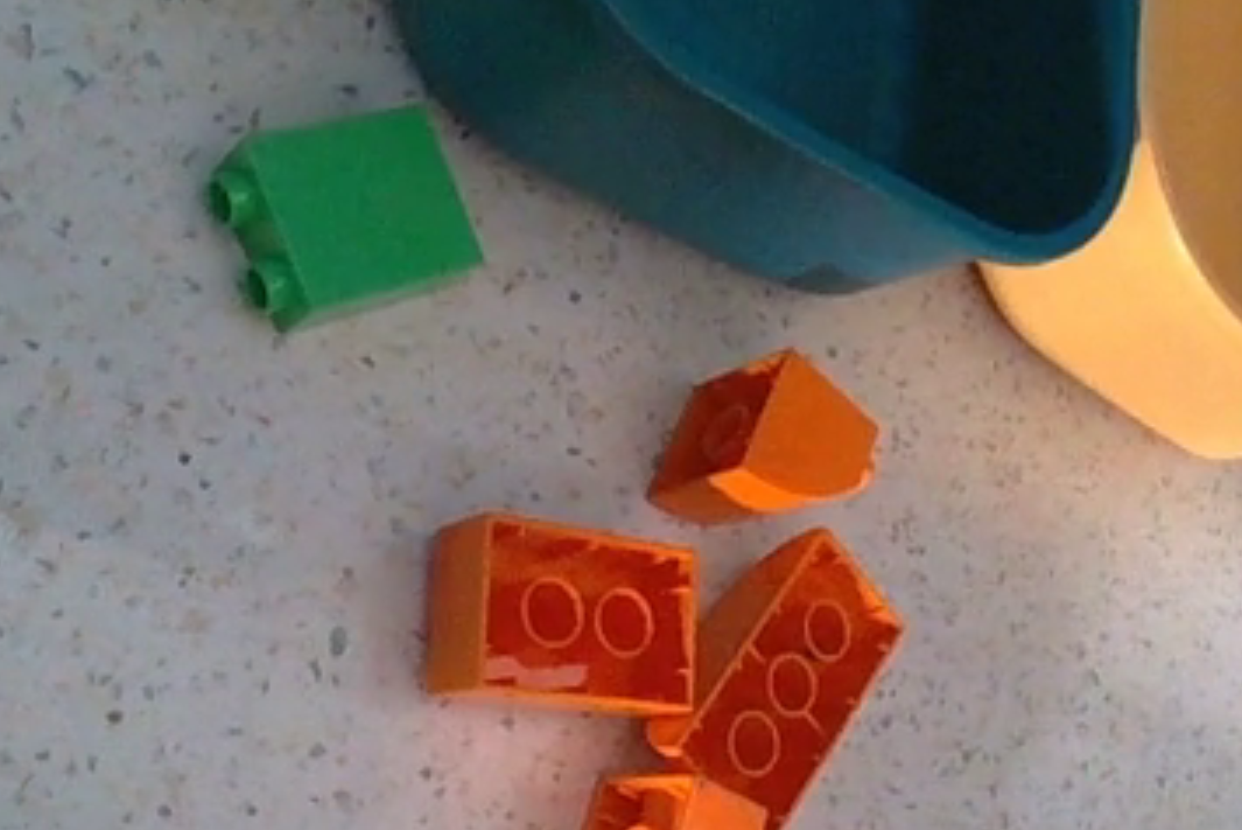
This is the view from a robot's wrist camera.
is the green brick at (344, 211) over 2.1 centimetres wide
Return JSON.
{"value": true}
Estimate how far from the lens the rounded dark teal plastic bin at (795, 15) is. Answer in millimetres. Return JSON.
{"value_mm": 330}
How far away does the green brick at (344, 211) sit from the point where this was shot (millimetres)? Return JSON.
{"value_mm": 240}
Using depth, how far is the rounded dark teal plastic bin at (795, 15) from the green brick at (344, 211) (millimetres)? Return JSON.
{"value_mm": 147}
